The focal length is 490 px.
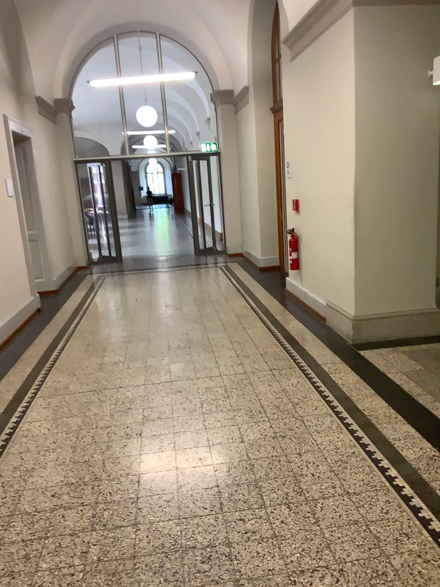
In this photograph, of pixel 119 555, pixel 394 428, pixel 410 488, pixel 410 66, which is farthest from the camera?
pixel 410 66

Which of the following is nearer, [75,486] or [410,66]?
[75,486]

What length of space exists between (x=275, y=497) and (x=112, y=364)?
7.45ft

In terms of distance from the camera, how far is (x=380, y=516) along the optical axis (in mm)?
2156

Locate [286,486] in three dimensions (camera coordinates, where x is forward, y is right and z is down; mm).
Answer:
(2414, 325, 962)

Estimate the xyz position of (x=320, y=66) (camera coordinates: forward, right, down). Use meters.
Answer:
(4.52, 0.93, -2.09)

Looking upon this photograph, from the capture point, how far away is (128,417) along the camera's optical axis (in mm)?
3260

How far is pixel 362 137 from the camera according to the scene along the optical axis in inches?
160

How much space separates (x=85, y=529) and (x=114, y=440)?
30.8 inches

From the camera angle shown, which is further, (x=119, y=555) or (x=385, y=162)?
(x=385, y=162)

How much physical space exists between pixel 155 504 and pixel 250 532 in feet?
1.62

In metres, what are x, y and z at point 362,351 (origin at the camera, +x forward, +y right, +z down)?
(4.22, 1.22, 0.51)

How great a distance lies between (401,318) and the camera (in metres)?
4.43

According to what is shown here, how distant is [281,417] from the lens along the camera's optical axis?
3.11 meters

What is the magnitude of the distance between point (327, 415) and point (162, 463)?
1.09 m

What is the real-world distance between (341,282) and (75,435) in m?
2.77

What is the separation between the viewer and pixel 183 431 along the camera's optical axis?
9.94ft

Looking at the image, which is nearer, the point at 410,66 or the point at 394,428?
the point at 394,428

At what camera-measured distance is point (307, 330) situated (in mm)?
4820

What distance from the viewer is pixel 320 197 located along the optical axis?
4945mm

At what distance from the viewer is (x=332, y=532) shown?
209cm

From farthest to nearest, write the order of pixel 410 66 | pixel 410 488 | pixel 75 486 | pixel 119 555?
1. pixel 410 66
2. pixel 75 486
3. pixel 410 488
4. pixel 119 555

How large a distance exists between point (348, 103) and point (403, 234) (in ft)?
4.01
